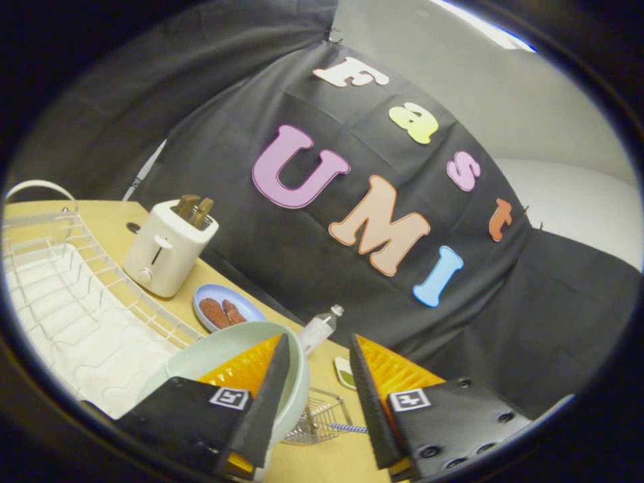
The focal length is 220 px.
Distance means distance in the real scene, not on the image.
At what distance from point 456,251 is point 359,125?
2.430ft

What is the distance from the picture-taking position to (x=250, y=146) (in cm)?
70.0

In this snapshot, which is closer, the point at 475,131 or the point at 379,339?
the point at 379,339

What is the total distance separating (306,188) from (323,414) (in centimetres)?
74.9

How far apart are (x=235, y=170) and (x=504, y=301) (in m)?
1.434

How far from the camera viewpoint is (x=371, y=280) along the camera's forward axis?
0.800 metres

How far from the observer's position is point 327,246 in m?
0.769

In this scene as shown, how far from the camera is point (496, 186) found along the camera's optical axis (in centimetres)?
86.6

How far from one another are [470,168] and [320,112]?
0.759 m

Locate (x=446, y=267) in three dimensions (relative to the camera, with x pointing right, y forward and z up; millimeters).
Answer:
(541, 843, -124)

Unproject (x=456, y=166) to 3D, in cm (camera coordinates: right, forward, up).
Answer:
(62.0, 83.0, 41.3)

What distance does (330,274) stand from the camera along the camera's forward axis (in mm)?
778

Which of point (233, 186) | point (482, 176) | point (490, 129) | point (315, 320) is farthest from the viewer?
point (490, 129)

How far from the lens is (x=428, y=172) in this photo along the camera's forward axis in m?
0.807

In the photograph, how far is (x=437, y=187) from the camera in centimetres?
81.2

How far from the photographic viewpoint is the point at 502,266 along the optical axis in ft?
2.896

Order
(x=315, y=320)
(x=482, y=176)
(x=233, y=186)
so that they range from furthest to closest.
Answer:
(x=482, y=176)
(x=233, y=186)
(x=315, y=320)

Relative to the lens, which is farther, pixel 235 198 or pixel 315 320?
pixel 235 198

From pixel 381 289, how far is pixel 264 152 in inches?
28.76

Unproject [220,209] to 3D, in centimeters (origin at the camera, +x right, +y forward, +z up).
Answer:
(-35.7, 71.0, 13.1)

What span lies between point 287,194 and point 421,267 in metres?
0.615

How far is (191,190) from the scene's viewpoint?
27.08 inches
